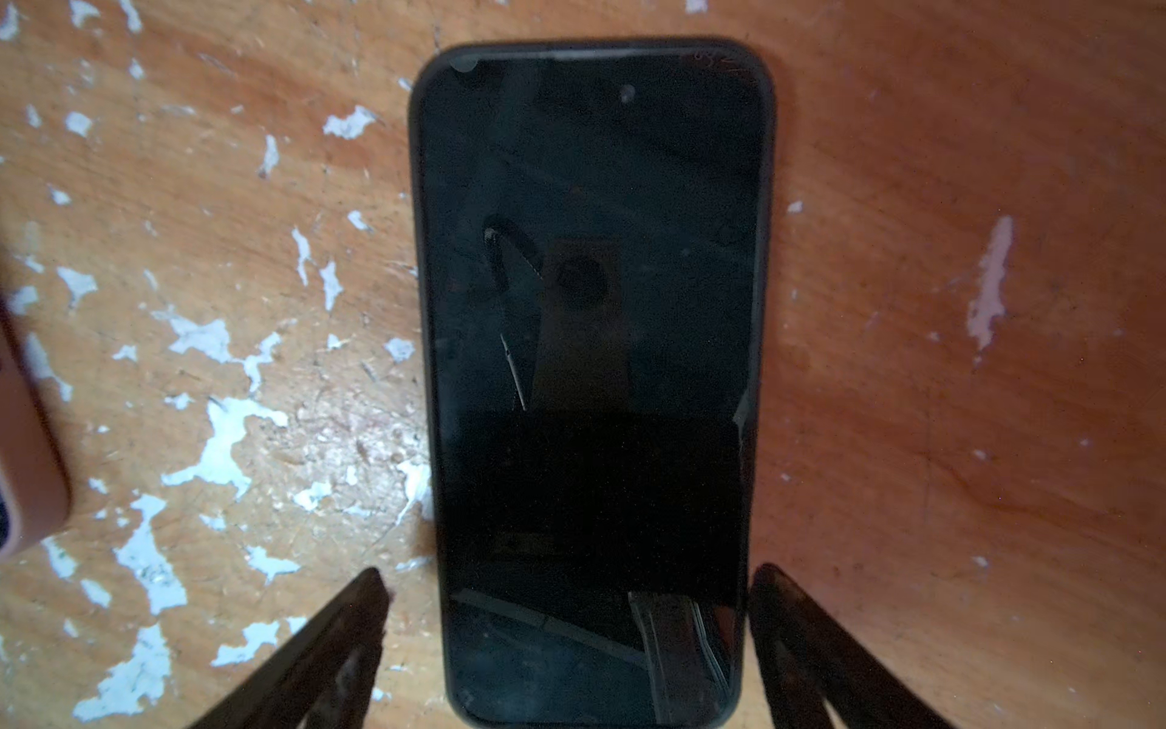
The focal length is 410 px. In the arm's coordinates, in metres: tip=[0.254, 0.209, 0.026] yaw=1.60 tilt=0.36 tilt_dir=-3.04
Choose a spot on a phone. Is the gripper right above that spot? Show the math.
Phone: pixel (593, 155)
Where the gripper would land: (574, 571)
Gap right in the image ≈ 0.004 m
Gap up in the image ≈ 0.091 m
Image right, in the arm's axes = (cos(yaw), sin(yaw)) = (cos(1.60), sin(1.60)) = (-0.029, 1.000)
Image up, in the arm's axes = (-sin(yaw), cos(yaw)) = (-1.000, -0.029)
Move = gap right × image right + gap up × image up = 0.004 × (-0.029, 1.000) + 0.091 × (-1.000, -0.029) = (-0.091, 0.001) m
Target = tip + move = (0.254, 0.209) + (-0.091, 0.001) = (0.163, 0.210) m
Length of the move = √((-0.091)² + 0.001²) = 0.091 m
Lined up (within 0.02 m)? 0.091 ≥ 0.02, so no
